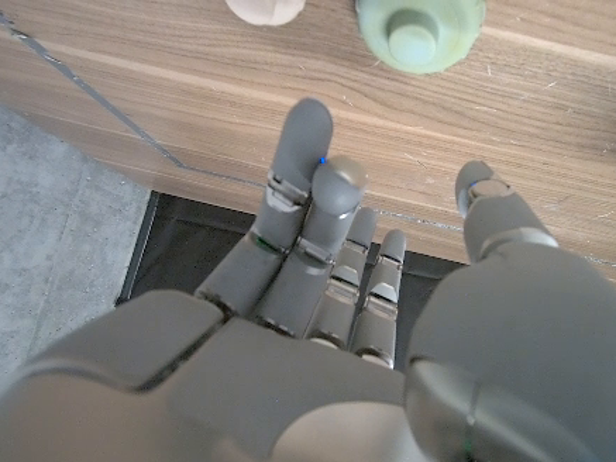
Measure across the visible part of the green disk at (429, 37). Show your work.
Physical size ≈ 5.8 cm
Edge pixels: (362, 37), (477, 37)
Apparent size = 477 − 362 = 115 px
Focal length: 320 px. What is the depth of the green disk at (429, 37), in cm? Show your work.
Depth = focal length × physical size ÷ apparent size = 320 × 5.8 ÷ 115 = 16.1 cm
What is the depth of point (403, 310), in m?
0.761
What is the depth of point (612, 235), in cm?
40.7
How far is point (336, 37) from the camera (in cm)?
20.0
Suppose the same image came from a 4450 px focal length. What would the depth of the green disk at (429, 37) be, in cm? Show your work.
Depth = focal length × physical size ÷ apparent size = 4450 × 5.8 ÷ 115 = 224.4 cm
